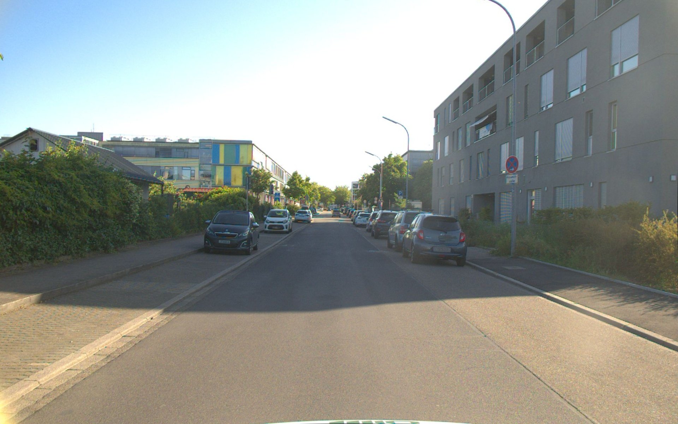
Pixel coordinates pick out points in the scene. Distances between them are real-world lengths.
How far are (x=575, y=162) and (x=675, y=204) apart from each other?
9.35m

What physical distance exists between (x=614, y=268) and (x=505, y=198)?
110ft

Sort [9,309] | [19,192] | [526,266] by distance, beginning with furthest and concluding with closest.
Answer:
1. [526,266]
2. [19,192]
3. [9,309]

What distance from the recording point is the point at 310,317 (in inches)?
322

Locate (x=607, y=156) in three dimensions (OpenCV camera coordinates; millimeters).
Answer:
(13882, -2596, 30045)

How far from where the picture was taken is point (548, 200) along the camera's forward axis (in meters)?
38.1

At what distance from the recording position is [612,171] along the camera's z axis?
96.8 feet

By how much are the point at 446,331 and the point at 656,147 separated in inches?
886

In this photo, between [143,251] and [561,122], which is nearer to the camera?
[143,251]

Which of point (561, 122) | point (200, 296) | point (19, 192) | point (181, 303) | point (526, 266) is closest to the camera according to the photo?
point (181, 303)

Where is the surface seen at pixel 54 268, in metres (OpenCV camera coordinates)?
(-6.07, 1.20, 11.91)

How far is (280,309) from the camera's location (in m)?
8.98

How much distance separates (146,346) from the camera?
6406 mm

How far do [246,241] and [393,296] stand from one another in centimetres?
1010

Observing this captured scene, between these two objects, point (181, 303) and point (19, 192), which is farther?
point (19, 192)

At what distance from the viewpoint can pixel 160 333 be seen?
7.04m

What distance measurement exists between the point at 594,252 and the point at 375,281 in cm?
690

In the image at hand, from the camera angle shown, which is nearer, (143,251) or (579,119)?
(143,251)

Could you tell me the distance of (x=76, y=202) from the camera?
45.3ft

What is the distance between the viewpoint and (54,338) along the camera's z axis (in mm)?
6556

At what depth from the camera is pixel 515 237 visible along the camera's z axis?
24.3 metres

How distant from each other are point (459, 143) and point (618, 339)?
2367 inches

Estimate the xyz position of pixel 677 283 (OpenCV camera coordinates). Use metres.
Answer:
(7.43, 1.60, 12.73)
